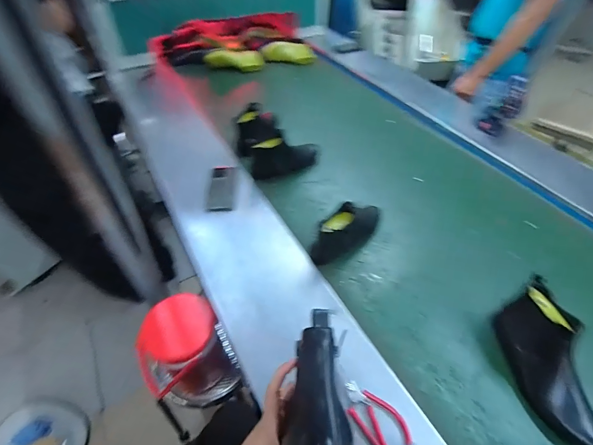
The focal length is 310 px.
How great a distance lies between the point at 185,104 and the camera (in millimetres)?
1543

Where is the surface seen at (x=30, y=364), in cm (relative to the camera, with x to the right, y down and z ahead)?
(-108.5, 57.9, 127.5)

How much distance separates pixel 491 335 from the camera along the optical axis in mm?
656

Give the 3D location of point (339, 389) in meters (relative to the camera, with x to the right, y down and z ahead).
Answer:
(0.073, 0.282, 0.528)

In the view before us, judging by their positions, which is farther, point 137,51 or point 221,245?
point 137,51

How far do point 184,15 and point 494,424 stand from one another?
186.0 centimetres

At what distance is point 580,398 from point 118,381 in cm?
146.1

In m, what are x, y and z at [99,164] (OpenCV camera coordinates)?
(-0.349, -0.102, 0.554)

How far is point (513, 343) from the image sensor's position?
600mm

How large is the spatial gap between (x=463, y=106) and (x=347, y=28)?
4.433 ft

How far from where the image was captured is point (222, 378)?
31.72 inches

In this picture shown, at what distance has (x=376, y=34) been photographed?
1856mm

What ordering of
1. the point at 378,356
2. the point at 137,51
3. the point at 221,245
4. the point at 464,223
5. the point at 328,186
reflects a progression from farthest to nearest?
the point at 137,51 > the point at 328,186 > the point at 464,223 > the point at 221,245 > the point at 378,356

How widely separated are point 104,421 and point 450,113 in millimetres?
1927

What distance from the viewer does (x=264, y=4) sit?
1654 millimetres

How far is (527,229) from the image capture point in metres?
0.835

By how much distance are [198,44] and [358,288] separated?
1.474 m

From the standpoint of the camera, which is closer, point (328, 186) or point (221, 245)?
point (221, 245)

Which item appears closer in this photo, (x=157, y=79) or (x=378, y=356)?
(x=378, y=356)

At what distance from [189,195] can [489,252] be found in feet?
2.667

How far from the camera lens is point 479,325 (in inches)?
26.67

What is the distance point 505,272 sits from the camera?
745mm

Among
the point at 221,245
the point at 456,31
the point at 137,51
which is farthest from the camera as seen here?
the point at 456,31
